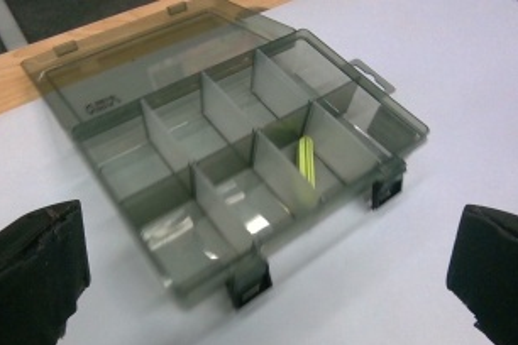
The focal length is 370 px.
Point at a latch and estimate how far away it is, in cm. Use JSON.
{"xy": [251, 283], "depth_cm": 20.5}
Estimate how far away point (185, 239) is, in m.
0.236
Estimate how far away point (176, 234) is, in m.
0.237
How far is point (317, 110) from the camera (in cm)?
24.7
